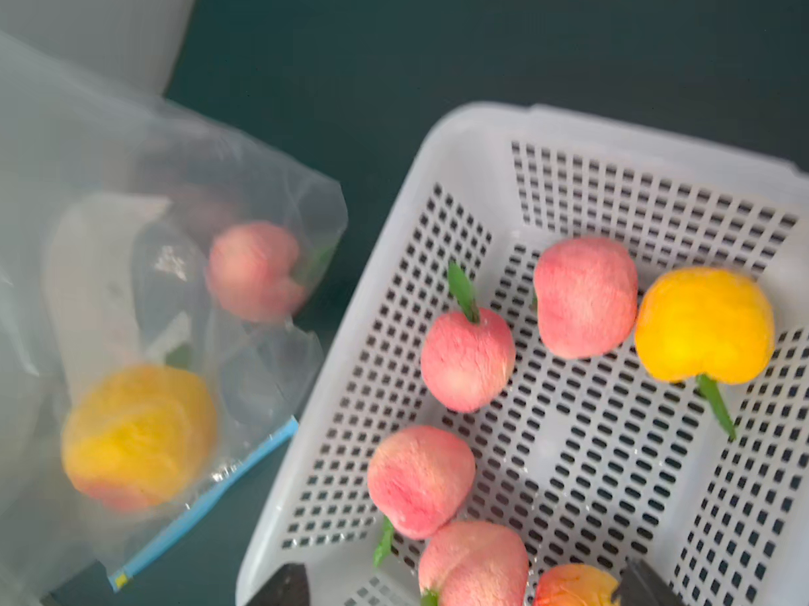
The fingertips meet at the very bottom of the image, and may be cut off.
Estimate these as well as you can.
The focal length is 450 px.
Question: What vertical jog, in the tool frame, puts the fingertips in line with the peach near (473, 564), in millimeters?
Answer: Down 149 millimeters

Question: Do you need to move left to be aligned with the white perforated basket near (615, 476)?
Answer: Nope

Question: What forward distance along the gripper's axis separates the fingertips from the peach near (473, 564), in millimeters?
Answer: Roughly 123 millimeters

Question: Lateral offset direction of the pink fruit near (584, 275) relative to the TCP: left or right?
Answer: Right

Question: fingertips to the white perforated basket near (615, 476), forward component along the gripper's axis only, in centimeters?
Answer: Roughly 17.7 centimeters

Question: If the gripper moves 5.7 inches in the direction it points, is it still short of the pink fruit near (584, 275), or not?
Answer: Yep

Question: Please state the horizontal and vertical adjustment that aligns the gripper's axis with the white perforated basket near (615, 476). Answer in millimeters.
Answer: Right 109 millimeters, then down 133 millimeters

